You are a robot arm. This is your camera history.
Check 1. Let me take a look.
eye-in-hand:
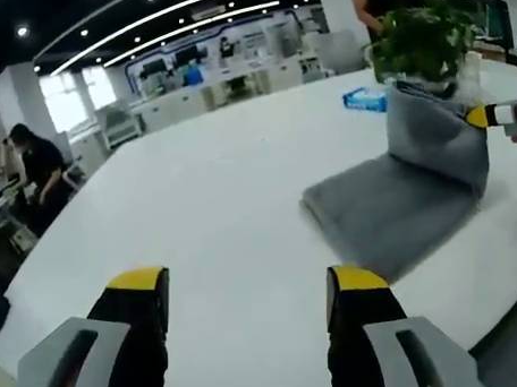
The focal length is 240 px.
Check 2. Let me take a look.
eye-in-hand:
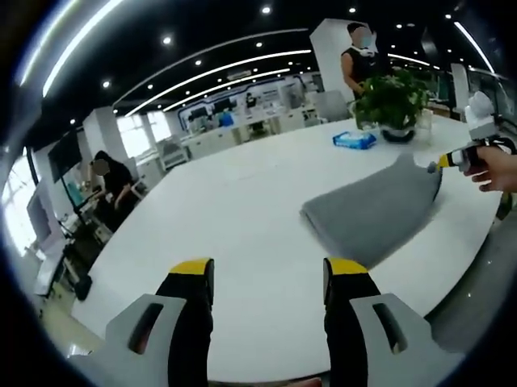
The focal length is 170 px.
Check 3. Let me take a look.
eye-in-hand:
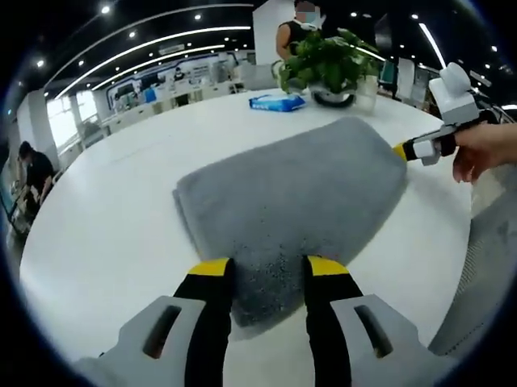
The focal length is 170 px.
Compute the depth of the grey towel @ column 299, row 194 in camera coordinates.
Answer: Measured from the camera, the grey towel @ column 299, row 194 is 0.143 m away.
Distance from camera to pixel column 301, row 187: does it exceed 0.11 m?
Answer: Yep.
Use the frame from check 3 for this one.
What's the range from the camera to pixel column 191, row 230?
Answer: Along the camera's viewing axis, pixel column 191, row 230 is 0.143 m out.
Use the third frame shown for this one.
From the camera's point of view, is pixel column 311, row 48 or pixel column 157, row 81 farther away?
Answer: Of pixel column 157, row 81 and pixel column 311, row 48, the camera is farther from pixel column 157, row 81.
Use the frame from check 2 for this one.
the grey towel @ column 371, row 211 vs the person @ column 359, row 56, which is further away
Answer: Looking at the grey towel @ column 371, row 211 and the person @ column 359, row 56, the one further back is the person.
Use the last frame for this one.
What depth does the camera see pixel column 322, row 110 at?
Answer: Relative to the camera, pixel column 322, row 110 sits at a depth of 0.507 m.
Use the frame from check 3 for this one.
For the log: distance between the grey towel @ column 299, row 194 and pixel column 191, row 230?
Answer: The grey towel @ column 299, row 194 and pixel column 191, row 230 sit about 0.101 m from each other.
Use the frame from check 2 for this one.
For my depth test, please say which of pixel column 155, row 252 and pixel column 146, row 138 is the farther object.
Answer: Comparing pixel column 155, row 252 with pixel column 146, row 138, the object at greater depth is pixel column 146, row 138.
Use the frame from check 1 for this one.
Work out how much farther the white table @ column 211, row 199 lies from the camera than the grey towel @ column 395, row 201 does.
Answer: Along the optical axis, the white table @ column 211, row 199 is offset behind the grey towel @ column 395, row 201 by 0.145 m.
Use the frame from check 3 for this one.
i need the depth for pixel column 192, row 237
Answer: Pixel column 192, row 237 is at a depth of 0.153 m.
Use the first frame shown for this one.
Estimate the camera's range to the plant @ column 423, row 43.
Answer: The distance between the lens and the plant @ column 423, row 43 is 0.425 m.
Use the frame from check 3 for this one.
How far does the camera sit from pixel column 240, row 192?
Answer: The range from the camera to pixel column 240, row 192 is 0.154 m.
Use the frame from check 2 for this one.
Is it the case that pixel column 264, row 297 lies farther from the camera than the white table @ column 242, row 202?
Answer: Nope.
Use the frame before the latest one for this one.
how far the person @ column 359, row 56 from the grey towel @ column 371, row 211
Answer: The distance of the person @ column 359, row 56 from the grey towel @ column 371, row 211 is about 1.643 m.
